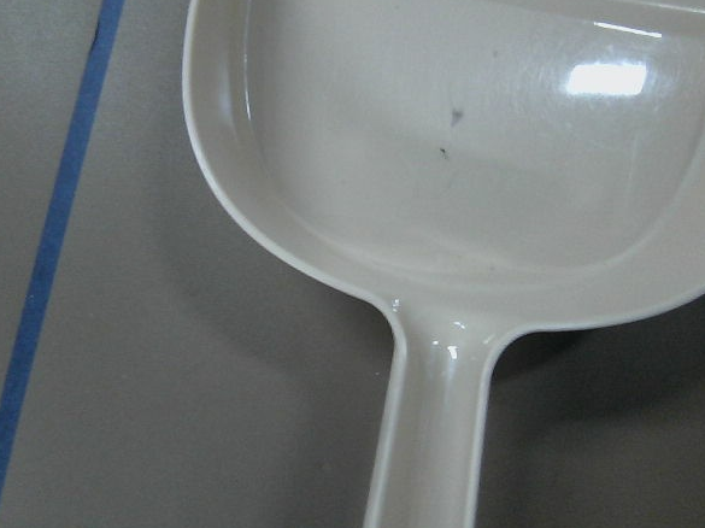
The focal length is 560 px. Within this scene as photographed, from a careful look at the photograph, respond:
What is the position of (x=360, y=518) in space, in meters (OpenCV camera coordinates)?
(0.003, 0.103, 0.227)

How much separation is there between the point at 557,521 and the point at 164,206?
20.7 centimetres

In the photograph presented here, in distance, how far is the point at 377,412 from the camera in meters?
0.230

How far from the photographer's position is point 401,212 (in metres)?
0.233

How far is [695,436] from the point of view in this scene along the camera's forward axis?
0.226m

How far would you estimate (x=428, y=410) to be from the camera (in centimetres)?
18.4

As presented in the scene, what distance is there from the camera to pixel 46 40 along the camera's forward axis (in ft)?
0.806

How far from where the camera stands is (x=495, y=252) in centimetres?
23.1

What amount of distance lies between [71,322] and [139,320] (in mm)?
29

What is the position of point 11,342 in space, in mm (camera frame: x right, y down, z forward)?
(-144, 33, 236)

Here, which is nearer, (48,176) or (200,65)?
(200,65)

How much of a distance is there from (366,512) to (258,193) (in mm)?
136

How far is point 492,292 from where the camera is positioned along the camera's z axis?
223mm

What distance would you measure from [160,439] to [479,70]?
0.204 metres

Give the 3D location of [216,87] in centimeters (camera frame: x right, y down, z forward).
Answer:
(-5.5, -7.1, 22.5)

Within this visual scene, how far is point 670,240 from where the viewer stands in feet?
0.712

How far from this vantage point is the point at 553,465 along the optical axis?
227mm

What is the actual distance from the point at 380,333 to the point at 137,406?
0.105 metres

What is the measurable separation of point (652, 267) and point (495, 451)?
0.310ft
